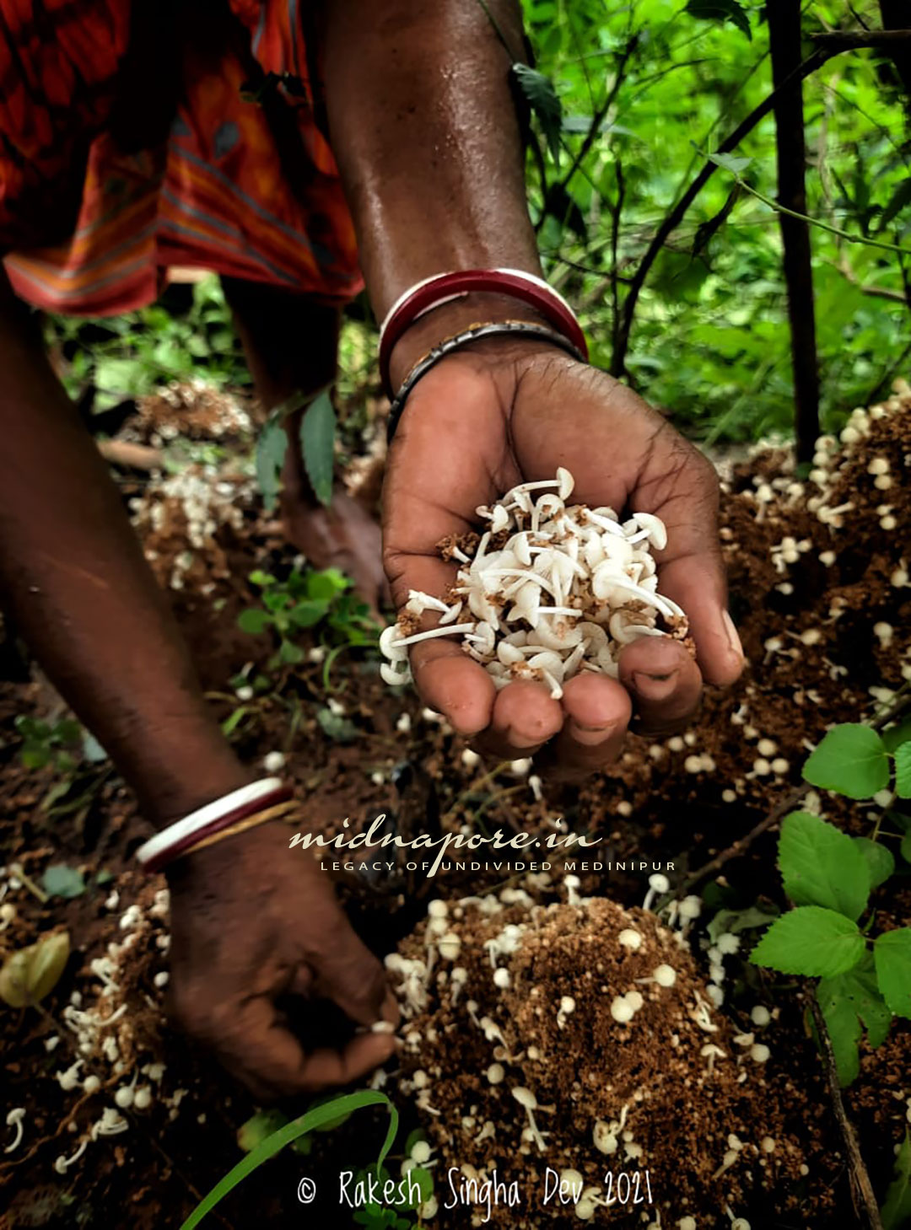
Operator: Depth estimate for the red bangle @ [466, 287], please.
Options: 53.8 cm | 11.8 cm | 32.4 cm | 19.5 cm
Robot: 32.4 cm
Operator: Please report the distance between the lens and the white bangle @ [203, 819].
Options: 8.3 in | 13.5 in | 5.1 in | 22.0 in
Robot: 13.5 in
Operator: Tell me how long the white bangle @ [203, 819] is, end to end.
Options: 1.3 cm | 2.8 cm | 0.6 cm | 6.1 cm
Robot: 6.1 cm
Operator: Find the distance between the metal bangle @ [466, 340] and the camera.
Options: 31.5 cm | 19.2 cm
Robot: 31.5 cm
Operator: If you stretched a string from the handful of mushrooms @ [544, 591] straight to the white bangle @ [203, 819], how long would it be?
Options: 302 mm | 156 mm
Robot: 156 mm
